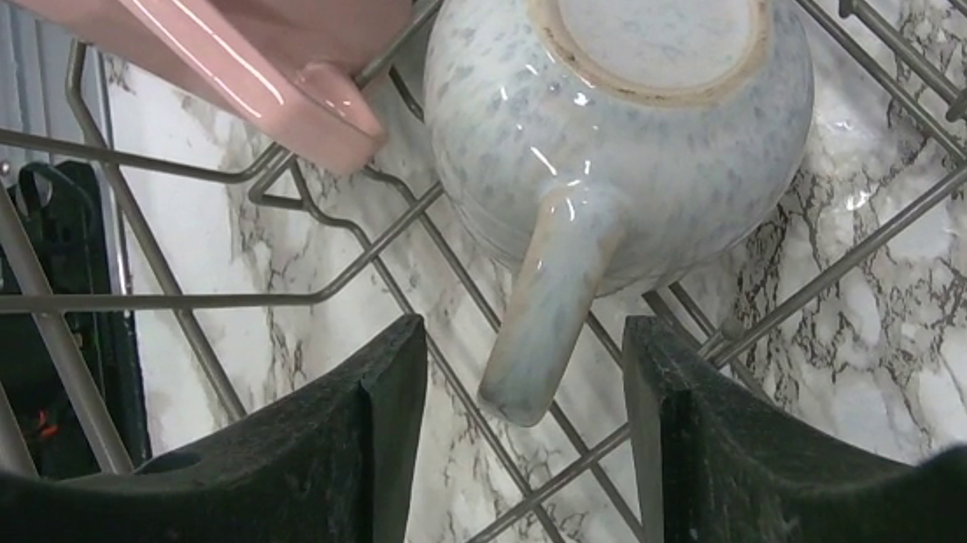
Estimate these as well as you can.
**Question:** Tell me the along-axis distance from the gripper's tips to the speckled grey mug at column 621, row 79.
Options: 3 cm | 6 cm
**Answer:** 3 cm

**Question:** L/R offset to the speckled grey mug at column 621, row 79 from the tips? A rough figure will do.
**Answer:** 2 cm to the right

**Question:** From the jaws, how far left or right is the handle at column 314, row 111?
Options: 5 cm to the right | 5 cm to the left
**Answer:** 5 cm to the left

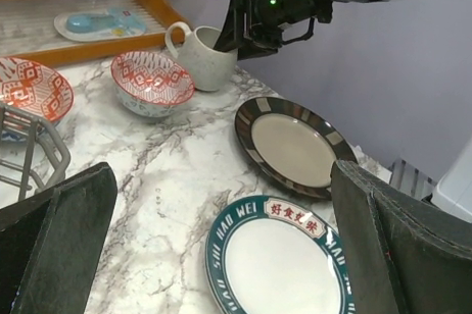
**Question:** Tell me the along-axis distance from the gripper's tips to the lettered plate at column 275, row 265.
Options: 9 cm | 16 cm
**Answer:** 9 cm

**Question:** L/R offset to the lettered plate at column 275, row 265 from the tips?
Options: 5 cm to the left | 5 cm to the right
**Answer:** 5 cm to the right

